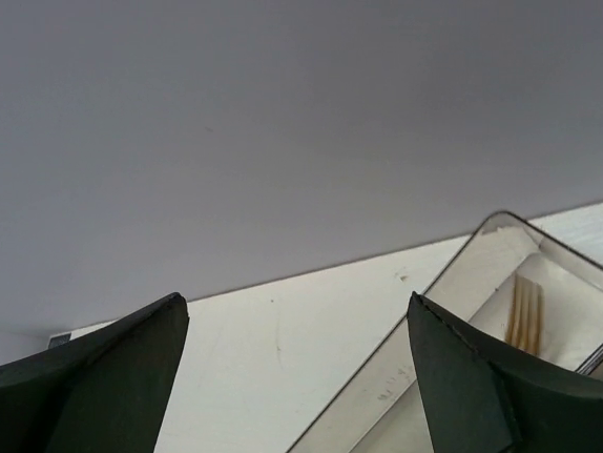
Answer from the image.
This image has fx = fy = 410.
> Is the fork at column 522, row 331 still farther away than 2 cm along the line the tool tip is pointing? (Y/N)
Y
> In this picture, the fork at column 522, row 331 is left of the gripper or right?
right
